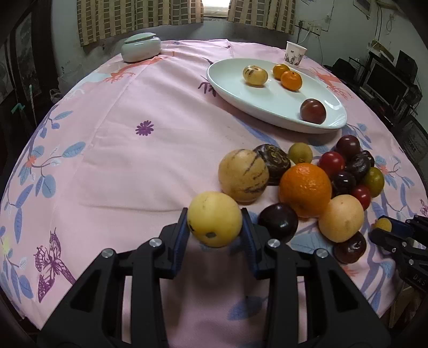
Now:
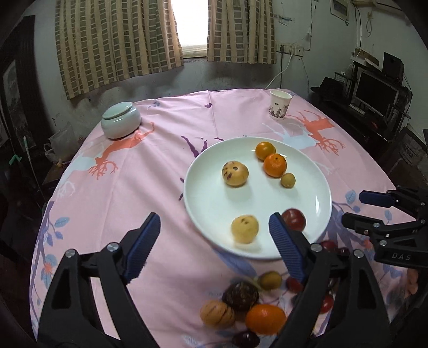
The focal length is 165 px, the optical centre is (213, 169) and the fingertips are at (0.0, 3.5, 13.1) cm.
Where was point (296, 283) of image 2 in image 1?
[330, 154]
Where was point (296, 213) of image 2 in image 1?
[316, 102]
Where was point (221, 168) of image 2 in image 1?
[241, 70]
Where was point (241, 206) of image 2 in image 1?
[261, 98]
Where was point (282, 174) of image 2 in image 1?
[298, 90]
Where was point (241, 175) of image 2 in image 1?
[262, 74]
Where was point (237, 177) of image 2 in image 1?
[257, 75]
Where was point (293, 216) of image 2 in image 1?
[313, 102]
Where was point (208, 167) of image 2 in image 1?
[229, 68]
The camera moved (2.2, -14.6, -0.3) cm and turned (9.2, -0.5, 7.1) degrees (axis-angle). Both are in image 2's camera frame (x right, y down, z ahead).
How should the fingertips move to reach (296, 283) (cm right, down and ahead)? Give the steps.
In image 1: (330, 154)
Lens distortion: too large to triangulate
Depth by eye ≈ 14.9 cm
Right of the camera ≈ 10.2 cm
Down from the camera ≈ 14.2 cm
Offset = (right, down, depth) − fingertips = (10.2, 14.2, 14.9) − (0.0, 3.5, 13.1) = (10.2, 10.7, 1.8) cm
Between the fingers? no
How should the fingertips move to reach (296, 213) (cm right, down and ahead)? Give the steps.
In image 1: (316, 102)
Lens distortion: too large to triangulate
Depth by eye ≈ 20.3 cm
Right of the camera ≈ 11.5 cm
Down from the camera ≈ 6.1 cm
Offset = (right, down, depth) − fingertips = (11.5, 6.1, 20.3) − (0.0, 3.5, 13.1) = (11.5, 2.6, 7.2) cm
Between the fingers? no
